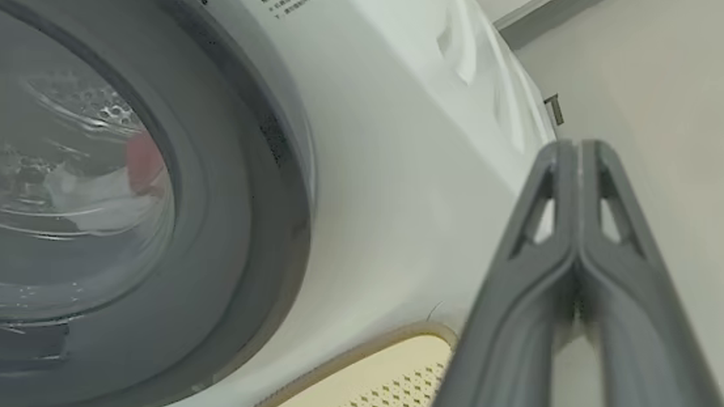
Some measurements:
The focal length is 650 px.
Along the camera's viewing axis, the spot at (197, 228) is 20.1 inches out.
A string stretched from the spot at (430, 138) to the spot at (300, 32) would measure 4.7 inches.
In the real scene, the spot at (255, 314) and the spot at (197, 228) are separated by 3.1 inches, point to point.
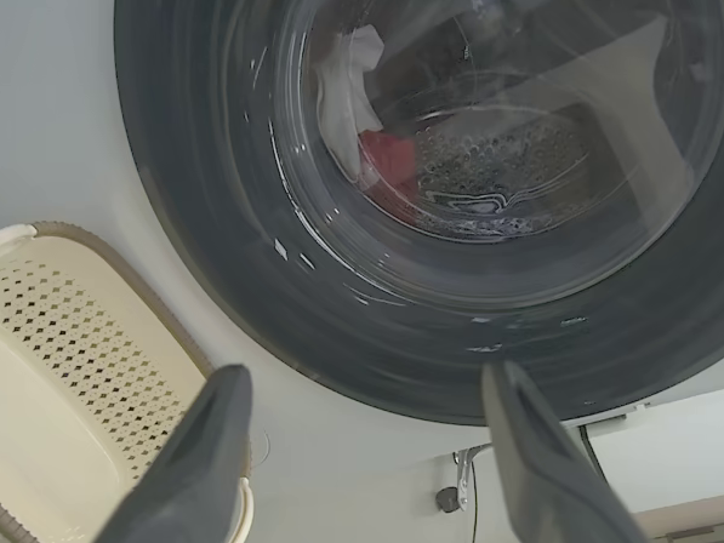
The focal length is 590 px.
Along the camera's viewing axis, the spot at (271, 349) is 18.3 inches out.
A string stretched from the spot at (271, 349) to the spot at (417, 375) would measure 4.7 inches.
In the real scene, the spot at (160, 219) and the spot at (119, 138) are separated by 2.6 inches, point to point.
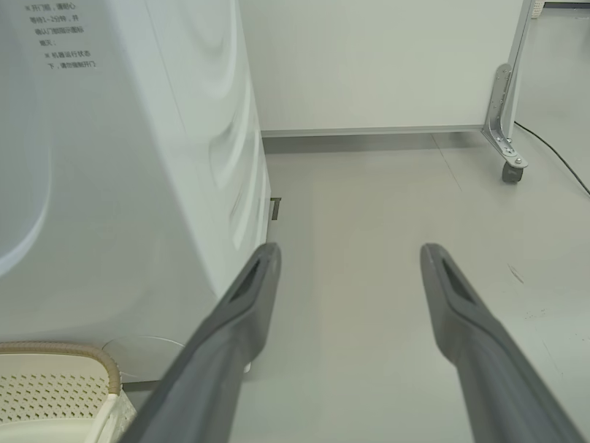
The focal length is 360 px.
Along the camera's viewing axis, the spot at (307, 392) is 18.6 inches out.
A string stretched from the spot at (517, 47) to the spot at (457, 295) would measure 35.0 inches.
In the real scene, the spot at (87, 53) and the spot at (13, 285) are separated by 9.7 inches, point to point.
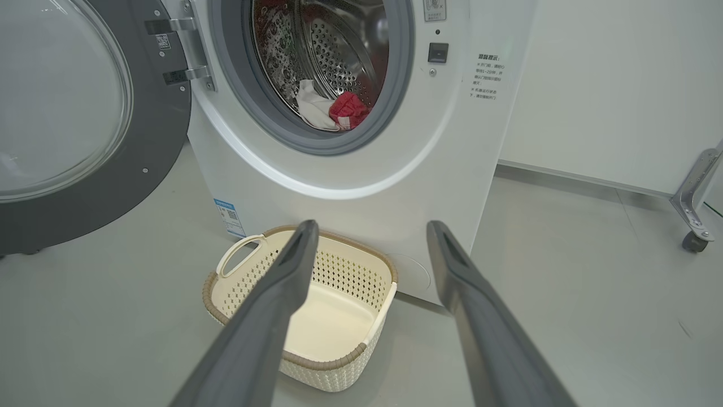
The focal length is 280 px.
Along the camera's viewing axis, the spot at (83, 160) is 14.3 inches out.
A string stretched from the spot at (88, 372) to the spot at (360, 338) would measure 18.8 inches.
In the real scene, the spot at (431, 125) and the spot at (83, 160) are separated by 18.7 inches, point to point.
